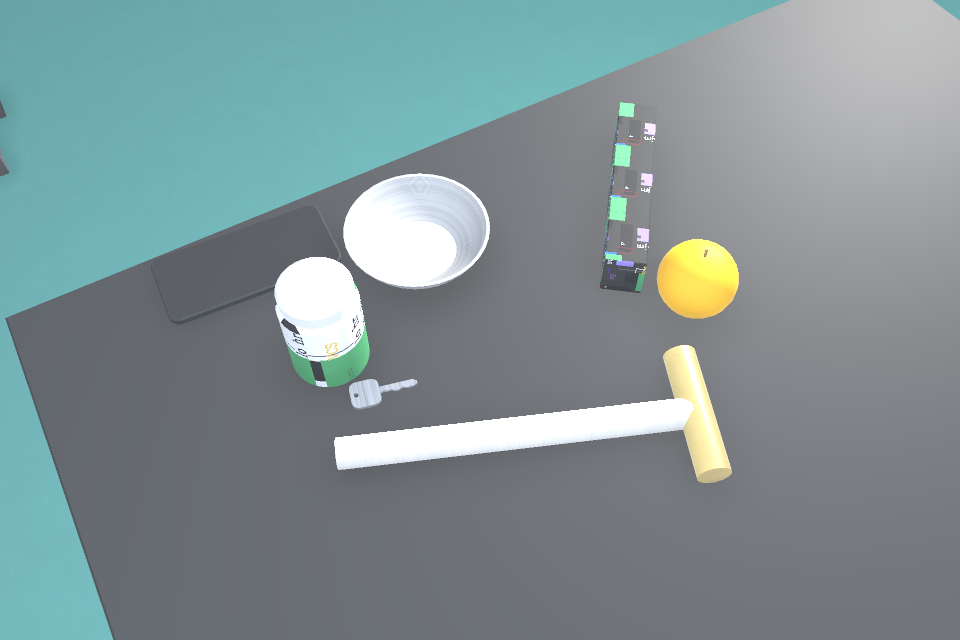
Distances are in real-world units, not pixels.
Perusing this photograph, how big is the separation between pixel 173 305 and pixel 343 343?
0.184 meters

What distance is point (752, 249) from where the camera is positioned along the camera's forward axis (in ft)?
2.748

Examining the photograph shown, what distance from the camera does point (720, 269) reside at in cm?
75.0

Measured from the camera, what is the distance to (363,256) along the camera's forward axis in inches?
31.92

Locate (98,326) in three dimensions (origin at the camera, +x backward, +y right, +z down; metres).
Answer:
(-0.791, -0.330, 0.006)

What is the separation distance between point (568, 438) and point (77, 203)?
1.677 m

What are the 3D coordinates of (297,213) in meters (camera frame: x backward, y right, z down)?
(-0.852, -0.170, -0.099)

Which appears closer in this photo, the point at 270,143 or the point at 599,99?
the point at 599,99

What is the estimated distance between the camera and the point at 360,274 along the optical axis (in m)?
0.822

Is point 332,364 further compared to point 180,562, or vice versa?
point 332,364

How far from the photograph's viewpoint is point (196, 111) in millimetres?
2201

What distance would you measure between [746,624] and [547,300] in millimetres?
309

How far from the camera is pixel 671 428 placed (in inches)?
28.31

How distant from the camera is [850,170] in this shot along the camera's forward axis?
892 mm

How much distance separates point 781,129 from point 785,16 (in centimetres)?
18.1

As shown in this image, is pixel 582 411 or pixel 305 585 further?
pixel 582 411

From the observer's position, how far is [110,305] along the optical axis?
80.4 cm
